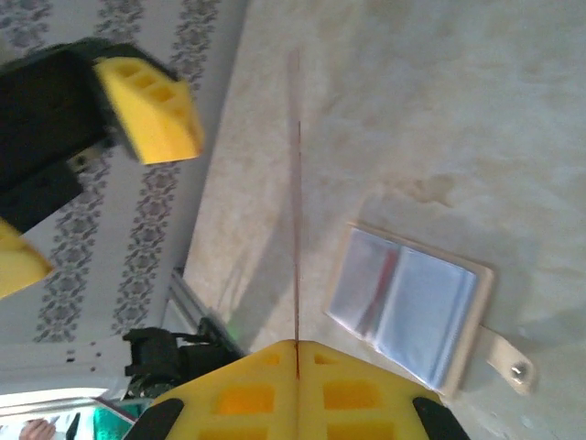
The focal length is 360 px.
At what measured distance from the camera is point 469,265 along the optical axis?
0.273m

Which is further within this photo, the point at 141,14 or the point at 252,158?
the point at 141,14

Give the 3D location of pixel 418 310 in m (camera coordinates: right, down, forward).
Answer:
(0.103, 0.071, 0.296)

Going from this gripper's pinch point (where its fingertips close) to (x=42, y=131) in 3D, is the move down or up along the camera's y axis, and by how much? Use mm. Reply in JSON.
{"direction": "up", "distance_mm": 82}

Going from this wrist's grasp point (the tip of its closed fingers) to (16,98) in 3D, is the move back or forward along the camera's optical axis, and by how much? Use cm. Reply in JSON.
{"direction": "forward", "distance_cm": 7.3}

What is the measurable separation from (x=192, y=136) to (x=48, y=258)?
0.669 metres

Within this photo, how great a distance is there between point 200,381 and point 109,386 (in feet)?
1.441

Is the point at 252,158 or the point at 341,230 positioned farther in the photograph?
the point at 252,158

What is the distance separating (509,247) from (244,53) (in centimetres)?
59.5

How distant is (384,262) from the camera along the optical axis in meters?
0.335

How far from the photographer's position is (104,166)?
2.261 ft

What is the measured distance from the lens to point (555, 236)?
0.231 metres

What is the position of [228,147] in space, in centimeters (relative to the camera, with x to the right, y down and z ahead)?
(-12.0, -14.3, 67.0)

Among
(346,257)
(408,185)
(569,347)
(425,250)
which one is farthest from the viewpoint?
(346,257)

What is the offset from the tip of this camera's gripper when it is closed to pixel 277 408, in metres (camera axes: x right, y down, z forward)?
(-0.003, -0.004, -0.032)

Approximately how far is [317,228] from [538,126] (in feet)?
0.787

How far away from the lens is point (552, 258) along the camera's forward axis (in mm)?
230

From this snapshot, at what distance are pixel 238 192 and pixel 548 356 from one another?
1.567 ft

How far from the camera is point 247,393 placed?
2.80 inches

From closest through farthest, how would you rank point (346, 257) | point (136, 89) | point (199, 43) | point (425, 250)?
point (136, 89) → point (425, 250) → point (346, 257) → point (199, 43)

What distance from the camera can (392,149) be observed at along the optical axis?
1.155 feet

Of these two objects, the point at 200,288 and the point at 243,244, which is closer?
the point at 243,244

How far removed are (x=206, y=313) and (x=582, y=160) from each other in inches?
22.46

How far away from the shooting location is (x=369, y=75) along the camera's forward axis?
39.3 centimetres

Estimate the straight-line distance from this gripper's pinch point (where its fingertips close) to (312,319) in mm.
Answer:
324

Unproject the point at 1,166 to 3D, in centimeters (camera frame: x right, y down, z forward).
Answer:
(-14.0, -2.8, 17.1)

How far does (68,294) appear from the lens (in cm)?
70.9
